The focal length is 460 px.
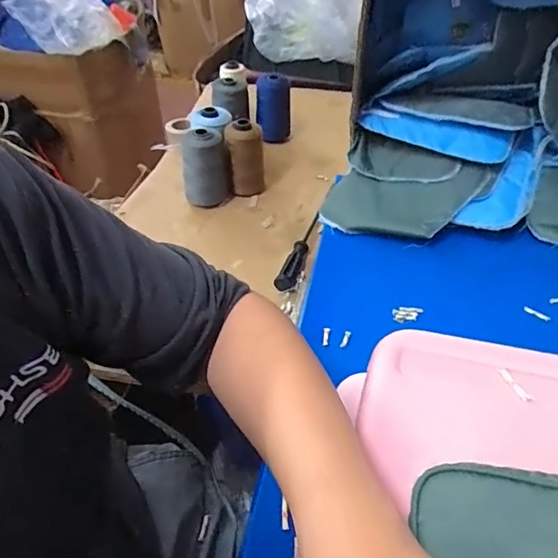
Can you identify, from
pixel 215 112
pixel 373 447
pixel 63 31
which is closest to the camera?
pixel 373 447

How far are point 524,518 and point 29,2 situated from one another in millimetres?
1778

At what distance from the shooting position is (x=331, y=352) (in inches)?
20.52

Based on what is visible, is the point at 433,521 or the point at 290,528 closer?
the point at 433,521

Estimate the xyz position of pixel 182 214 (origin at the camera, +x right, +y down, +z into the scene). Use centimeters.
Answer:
(-15.5, -10.4, 73.7)

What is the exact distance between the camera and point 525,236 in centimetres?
64.1

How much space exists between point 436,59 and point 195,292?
54.9cm

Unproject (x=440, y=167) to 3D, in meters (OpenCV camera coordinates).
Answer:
(0.240, -0.165, 0.681)

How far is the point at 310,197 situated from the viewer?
768 mm

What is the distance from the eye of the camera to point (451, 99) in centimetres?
73.6

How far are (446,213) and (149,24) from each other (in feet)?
7.69

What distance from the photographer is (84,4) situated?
1.40 m

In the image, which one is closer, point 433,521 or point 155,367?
point 433,521

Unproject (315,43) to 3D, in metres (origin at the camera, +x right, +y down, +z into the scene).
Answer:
(0.082, -0.535, 1.043)

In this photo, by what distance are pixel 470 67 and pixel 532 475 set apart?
0.64 m

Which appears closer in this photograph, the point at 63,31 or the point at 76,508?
the point at 76,508

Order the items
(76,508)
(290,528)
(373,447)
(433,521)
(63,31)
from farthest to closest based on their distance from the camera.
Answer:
(63,31) > (76,508) > (290,528) > (373,447) > (433,521)

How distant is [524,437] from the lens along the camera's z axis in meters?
0.30

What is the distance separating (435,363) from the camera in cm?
34.2

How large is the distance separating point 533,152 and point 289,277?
400 mm

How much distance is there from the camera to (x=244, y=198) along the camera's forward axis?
0.74 m

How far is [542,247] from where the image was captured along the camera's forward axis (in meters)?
0.64
